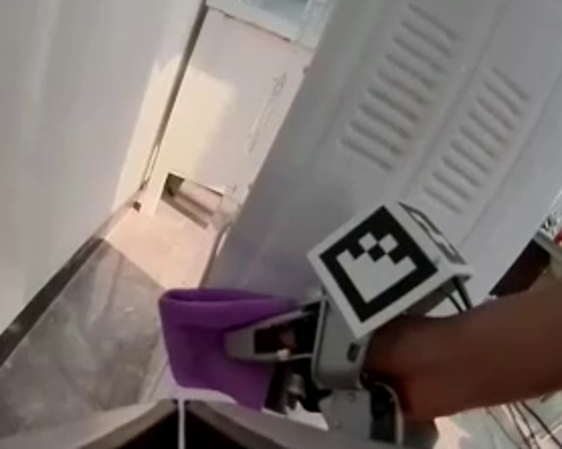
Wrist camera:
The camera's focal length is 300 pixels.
**Ranking the surface at <350, 429> and the surface at <67, 27> by distance from the camera, which comes out farther?**
The surface at <67, 27>.

**Where along the depth axis is the surface at <269, 383>, counting from the camera? No need to be exact.**
24 centimeters.

**Let me know the depth of the surface at <166, 61>. No need to be exact.**
72 centimeters.

**Compute the depth of the surface at <207, 13> in camera coordinates. No need to be exact.**
89 centimeters.

**Is the surface at <350, 241> less than 43 centimeters away from where the picture was taken? Write 1 for yes and 0 for no.**
1

**If I'm looking through this camera, how far away is the surface at <407, 229>? No need to be exact.**
18 centimeters.

